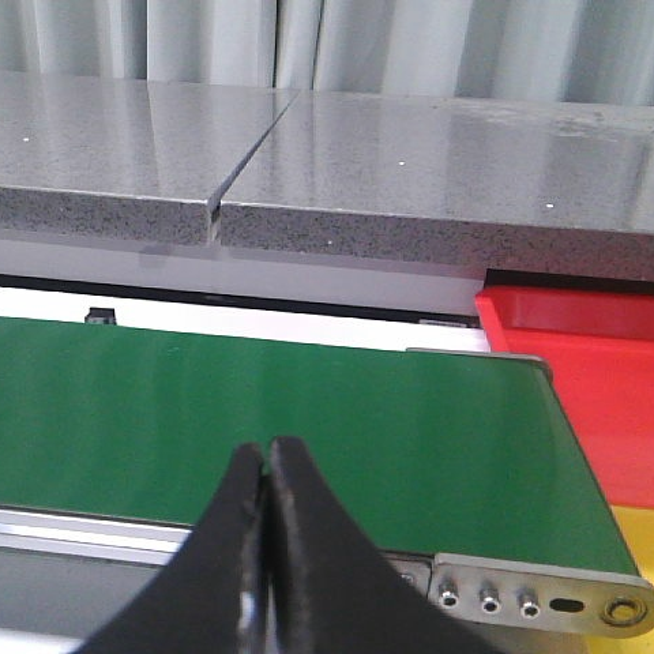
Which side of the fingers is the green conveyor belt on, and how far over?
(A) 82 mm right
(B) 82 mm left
A
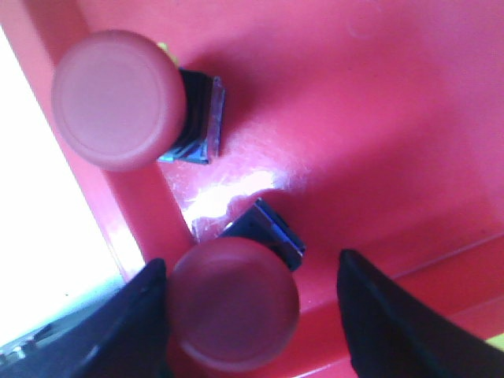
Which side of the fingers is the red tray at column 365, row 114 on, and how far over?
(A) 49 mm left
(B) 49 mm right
B
